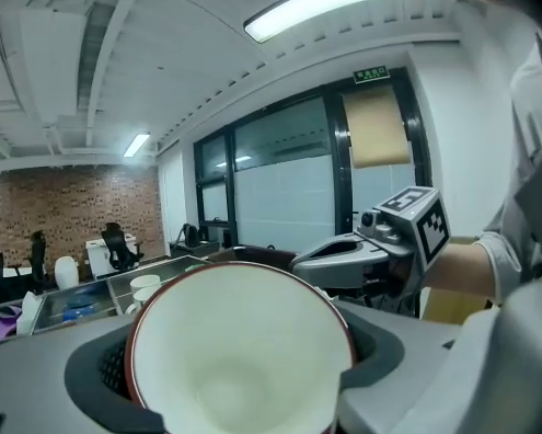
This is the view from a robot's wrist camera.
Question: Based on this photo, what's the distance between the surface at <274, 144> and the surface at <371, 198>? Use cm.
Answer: 144.5

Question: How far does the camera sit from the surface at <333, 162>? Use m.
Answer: 1.855

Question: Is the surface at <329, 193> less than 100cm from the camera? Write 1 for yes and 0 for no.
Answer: 0

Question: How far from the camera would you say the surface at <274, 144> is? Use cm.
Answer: 228.3

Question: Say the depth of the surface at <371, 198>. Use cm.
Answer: 171.5

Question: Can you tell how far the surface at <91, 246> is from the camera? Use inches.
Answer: 77.0

